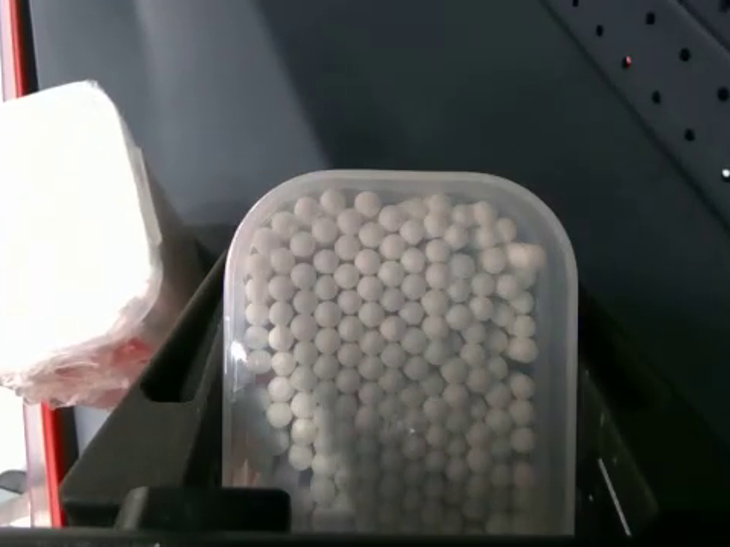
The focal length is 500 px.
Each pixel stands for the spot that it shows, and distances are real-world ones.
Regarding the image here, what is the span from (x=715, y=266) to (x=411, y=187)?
187 mm

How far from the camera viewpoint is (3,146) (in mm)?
154

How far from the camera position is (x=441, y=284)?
0.314 ft

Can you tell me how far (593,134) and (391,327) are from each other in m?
0.211

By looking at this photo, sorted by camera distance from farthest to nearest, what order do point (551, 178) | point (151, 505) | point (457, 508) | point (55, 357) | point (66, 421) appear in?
point (551, 178) → point (66, 421) → point (55, 357) → point (457, 508) → point (151, 505)

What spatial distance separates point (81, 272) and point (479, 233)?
0.108m

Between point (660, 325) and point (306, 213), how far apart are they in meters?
0.181

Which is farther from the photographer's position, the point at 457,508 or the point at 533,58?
the point at 533,58

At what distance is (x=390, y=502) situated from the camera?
9.2 centimetres

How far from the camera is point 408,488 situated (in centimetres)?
9.3

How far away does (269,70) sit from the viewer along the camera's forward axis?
0.931 feet

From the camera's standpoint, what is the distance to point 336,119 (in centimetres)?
26.8

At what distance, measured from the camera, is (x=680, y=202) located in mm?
234

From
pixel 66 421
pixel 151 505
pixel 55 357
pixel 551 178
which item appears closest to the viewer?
pixel 151 505

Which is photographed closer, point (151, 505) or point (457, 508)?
point (151, 505)

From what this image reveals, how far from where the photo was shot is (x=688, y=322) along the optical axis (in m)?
0.212

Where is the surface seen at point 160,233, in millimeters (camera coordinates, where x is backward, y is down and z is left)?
(-149, -12, 62)

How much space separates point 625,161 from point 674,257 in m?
0.053

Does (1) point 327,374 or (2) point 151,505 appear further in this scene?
(1) point 327,374

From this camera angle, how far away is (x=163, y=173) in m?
0.252

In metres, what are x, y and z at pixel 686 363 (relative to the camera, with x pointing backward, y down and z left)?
(-0.206, 0.036, -0.129)

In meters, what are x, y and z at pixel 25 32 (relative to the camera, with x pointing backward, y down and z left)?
(-0.298, -0.148, 0.208)

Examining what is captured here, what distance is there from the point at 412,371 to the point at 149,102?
0.813 feet
